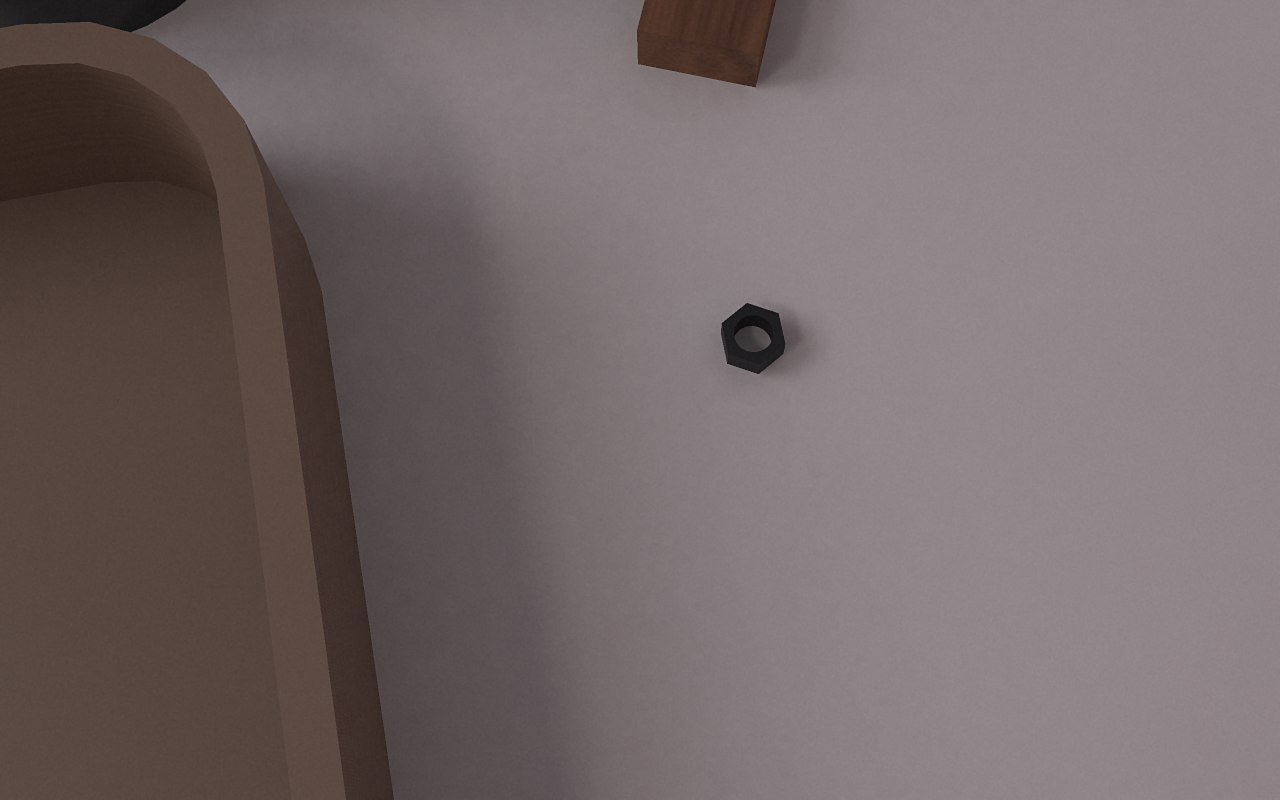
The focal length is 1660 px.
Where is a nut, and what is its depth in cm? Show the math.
Pixel: (757, 320)
Edge pixels: (745, 304), (760, 372)
Apparent size = √((760 - 745)² + (372 - 304)²) = 70 px
Physical size ≈ 1.2 cm
Depth = focal length · physical size / apparent size = 1660 · 1.2 / 70 = 28.5 cm
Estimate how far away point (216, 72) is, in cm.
29.7
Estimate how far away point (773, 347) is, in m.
0.274
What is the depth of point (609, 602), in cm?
26.6
